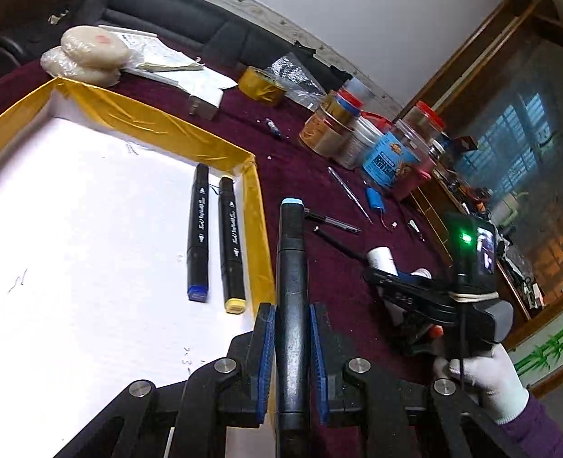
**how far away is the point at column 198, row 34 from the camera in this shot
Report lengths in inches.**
Depth: 44.0 in.

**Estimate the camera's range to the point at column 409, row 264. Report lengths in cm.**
Roughly 45.9 cm.

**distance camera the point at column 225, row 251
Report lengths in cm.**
Its depth is about 20.7 cm.

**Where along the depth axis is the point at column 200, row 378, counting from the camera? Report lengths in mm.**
The camera is 68 mm from the point at column 200, row 378.

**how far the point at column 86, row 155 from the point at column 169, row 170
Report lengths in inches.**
They're about 3.1 in apart.

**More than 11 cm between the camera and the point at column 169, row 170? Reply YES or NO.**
YES

